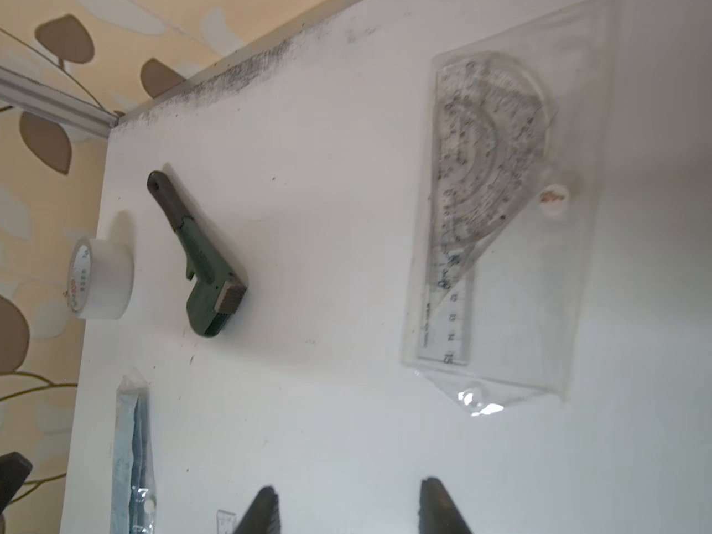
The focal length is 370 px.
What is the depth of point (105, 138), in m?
0.610
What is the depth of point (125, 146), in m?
0.515
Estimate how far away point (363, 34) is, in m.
0.258
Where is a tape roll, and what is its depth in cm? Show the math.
Position in the image: (101, 262)
Edges: (97, 318), (103, 240)
Size in the image = √((103 − 97)² + (318 − 240)²) = 78 px
Physical size ≈ 8.9 cm
Depth = focal length × physical size ÷ size in the image = 370 × 8.9 ÷ 78 = 42.2 cm
